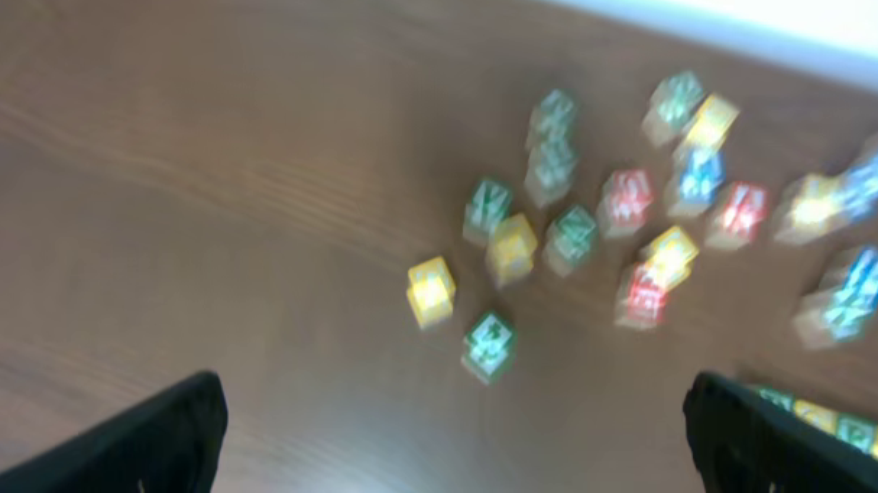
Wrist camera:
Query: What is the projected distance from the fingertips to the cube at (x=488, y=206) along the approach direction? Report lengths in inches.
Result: 11.4
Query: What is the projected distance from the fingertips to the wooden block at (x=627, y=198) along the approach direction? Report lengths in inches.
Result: 11.7
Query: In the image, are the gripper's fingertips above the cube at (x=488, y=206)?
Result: no
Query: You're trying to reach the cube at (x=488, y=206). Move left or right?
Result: right
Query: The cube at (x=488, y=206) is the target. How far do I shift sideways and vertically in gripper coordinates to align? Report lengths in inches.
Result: right: 1.2 and down: 3.1
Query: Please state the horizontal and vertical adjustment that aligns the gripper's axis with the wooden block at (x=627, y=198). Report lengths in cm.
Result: right: 14.7 and down: 7.5
